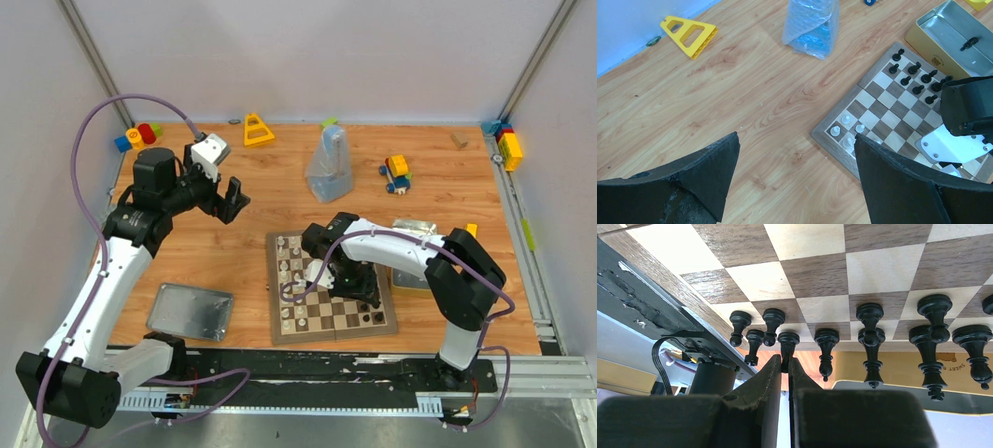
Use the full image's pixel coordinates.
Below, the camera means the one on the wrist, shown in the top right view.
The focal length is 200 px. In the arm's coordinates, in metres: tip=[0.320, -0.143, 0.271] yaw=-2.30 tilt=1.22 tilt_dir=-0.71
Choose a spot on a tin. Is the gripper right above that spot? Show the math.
Tin: at (926, 47)
Spot straight below the gripper: (804, 165)
Gap right in the picture ≈ 0.264 m
Gap up in the picture ≈ 0.246 m
Picture right, in the arm's axes = (cos(yaw), sin(yaw)) = (cos(-2.30), sin(-2.30)) = (-0.666, -0.746)
Picture up, in the arm's axes = (-sin(yaw), cos(yaw)) = (0.746, -0.666)
Move = gap right * picture right + gap up * picture up = 0.264 * (-0.666, -0.746) + 0.246 * (0.746, -0.666) = (0.008, -0.361) m
New position = tip + move = (0.320, -0.143) + (0.008, -0.361) = (0.328, -0.504) m
Distance to move = sqrt(0.008^2 + (-0.361)^2) = 0.361 m
Lined up (within 0.02 m)? 0.361 >= 0.02, so no
